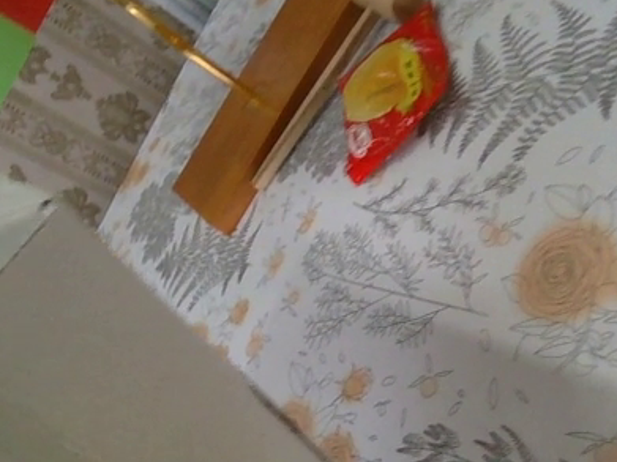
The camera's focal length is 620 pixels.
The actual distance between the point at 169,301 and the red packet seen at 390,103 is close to 0.258 m.
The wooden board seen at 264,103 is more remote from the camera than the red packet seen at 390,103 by 0.131 m.
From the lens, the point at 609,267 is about 0.228 m away.
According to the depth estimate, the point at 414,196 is 0.339 m from the camera.
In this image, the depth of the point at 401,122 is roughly 0.363 m.
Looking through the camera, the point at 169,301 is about 0.520 m away.
